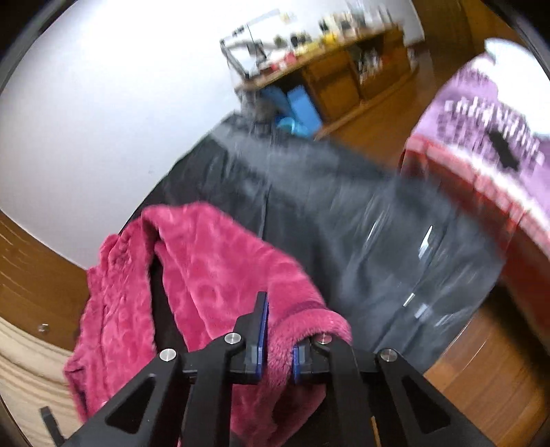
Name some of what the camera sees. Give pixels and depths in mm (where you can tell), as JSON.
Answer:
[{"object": "purple patterned bedspread", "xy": [498, 130]}, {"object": "wooden sideboard", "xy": [344, 68], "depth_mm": 1084}, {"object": "black cover", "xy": [360, 223], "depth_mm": 165}]

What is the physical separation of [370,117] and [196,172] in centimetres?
142.2

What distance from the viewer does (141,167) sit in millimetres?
1300

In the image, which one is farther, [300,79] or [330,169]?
[300,79]

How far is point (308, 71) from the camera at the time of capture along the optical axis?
40.31 inches

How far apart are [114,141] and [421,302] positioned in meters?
1.776

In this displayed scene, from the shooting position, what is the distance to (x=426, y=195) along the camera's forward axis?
0.136 meters

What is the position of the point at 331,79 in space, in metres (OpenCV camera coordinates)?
(0.356, -1.101, 1.122)

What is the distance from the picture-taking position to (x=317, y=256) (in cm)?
17.3

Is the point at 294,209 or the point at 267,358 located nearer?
the point at 267,358

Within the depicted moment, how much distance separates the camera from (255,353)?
73 mm

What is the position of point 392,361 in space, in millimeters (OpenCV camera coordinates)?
(42, 45, 61)

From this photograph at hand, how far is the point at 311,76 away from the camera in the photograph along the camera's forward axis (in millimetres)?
1058

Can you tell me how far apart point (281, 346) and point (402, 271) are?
0.100 meters

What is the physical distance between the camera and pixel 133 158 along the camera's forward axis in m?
1.226

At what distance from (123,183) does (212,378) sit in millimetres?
1775

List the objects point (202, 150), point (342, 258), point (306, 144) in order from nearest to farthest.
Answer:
1. point (342, 258)
2. point (306, 144)
3. point (202, 150)

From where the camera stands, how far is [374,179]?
0.588ft
